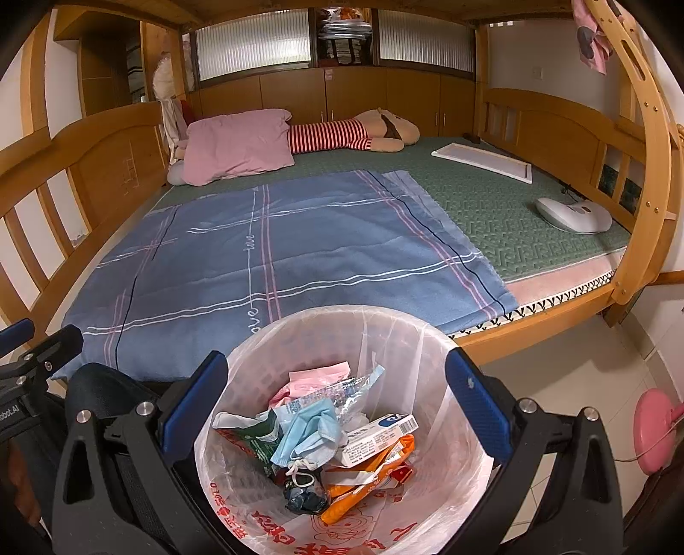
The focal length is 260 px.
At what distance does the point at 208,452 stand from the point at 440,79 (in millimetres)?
1960

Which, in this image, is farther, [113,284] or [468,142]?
[468,142]

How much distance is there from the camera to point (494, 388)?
3.01 inches

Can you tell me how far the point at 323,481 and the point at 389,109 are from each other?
1747 mm

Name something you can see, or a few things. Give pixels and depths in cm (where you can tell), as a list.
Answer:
- thin translucent plastic bag (342, 427)
- crumpled light-blue face mask (314, 436): 21.8 cm

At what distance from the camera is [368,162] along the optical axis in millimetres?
987

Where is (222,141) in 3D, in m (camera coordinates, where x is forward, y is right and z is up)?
(0.951, -0.502, 0.590)

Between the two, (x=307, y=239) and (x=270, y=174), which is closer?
(x=307, y=239)

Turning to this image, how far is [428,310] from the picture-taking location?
38.8cm

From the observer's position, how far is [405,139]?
1.154 meters

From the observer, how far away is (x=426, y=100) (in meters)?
1.347

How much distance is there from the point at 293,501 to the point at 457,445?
0.183 meters

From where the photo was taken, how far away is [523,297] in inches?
15.65

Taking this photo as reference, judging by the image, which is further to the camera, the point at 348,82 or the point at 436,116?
the point at 436,116

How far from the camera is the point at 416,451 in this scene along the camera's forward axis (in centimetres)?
29.7

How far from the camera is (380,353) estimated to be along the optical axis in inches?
11.66

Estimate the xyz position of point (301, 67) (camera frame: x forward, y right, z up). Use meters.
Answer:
(1.186, -0.224, 1.251)

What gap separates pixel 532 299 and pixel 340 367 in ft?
1.235
